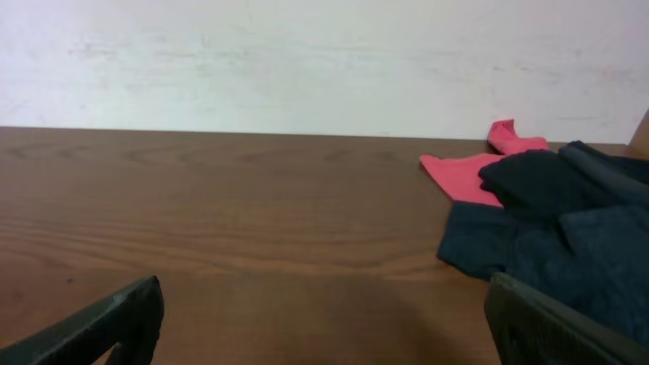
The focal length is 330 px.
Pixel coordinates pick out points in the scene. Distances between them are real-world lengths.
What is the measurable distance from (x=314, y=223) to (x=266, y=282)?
10.3 centimetres

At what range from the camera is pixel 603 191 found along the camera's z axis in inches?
15.18

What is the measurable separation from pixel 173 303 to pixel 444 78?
20.12 inches

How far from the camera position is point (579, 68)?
0.537 metres

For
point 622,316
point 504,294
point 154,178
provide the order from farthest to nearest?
point 154,178 > point 622,316 > point 504,294

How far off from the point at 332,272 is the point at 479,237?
16.8 cm

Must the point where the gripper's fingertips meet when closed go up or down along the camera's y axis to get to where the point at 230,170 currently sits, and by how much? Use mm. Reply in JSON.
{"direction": "up", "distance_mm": 50}

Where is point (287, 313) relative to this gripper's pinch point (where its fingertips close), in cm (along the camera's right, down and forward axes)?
(-2.9, 8.1, 19.1)

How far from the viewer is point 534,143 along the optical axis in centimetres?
54.8

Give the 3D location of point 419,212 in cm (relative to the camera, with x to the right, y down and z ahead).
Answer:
(12.4, 4.0, 41.8)

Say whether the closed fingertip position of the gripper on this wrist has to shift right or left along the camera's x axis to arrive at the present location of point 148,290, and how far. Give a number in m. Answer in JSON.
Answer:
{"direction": "left", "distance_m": 0.047}

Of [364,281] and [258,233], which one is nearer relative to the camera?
[364,281]

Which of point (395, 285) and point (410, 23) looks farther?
point (410, 23)

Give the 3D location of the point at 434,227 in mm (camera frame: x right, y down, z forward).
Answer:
(135, 56, 393)

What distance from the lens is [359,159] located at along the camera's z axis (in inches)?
21.12

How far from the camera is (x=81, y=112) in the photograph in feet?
1.987

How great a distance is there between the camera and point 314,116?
59.2 centimetres

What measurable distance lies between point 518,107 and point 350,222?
15.78 inches

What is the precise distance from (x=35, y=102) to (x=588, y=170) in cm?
90.0

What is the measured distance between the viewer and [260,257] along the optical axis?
0.345m

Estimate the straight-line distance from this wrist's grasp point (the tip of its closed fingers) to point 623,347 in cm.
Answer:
6.5

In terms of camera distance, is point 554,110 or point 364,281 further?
point 554,110

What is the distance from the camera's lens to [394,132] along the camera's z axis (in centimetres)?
60.4

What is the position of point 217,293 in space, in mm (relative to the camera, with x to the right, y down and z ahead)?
(-96, 104, 303)

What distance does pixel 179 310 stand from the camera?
286 mm

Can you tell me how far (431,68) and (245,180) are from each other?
0.352 m

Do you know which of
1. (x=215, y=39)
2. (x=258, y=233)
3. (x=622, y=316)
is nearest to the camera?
(x=622, y=316)
